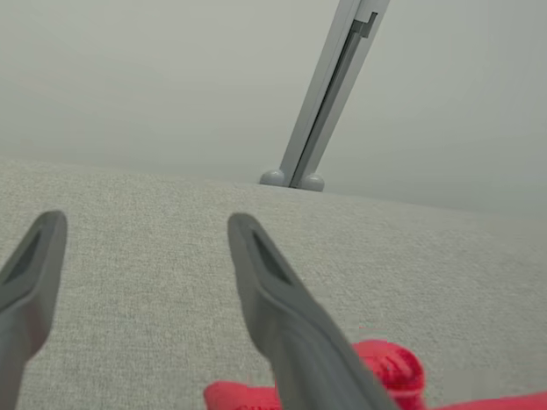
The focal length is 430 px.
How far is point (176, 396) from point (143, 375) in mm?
19

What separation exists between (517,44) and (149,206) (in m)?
0.639

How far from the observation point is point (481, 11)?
0.679 meters

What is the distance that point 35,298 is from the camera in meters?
0.070

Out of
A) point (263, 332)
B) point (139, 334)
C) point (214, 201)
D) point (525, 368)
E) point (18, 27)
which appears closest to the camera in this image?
point (263, 332)

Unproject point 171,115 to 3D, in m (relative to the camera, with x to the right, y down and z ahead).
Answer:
(-0.153, -0.138, 0.645)

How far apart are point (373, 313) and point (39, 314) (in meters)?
0.249

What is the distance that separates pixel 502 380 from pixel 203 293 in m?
0.176

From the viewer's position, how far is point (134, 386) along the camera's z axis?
19.6cm

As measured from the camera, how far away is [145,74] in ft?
1.968

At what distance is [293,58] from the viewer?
0.647 metres

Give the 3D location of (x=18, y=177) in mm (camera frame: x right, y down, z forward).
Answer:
(-207, -22, 318)

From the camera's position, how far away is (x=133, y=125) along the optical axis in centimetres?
63.6

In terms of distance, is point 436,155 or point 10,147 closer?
point 10,147

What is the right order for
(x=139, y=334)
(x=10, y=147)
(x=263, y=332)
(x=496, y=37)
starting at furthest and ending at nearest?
(x=496, y=37)
(x=10, y=147)
(x=139, y=334)
(x=263, y=332)

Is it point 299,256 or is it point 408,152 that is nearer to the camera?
point 299,256

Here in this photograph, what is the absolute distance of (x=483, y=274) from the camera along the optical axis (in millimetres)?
383

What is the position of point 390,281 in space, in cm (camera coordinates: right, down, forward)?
(7.9, 5.3, 33.2)

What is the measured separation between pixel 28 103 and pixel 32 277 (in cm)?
61.6

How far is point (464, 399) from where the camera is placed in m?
0.256

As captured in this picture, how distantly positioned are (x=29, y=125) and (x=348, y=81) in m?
0.490

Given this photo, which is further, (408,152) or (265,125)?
(408,152)

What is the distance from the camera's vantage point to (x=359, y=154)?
77.0 cm
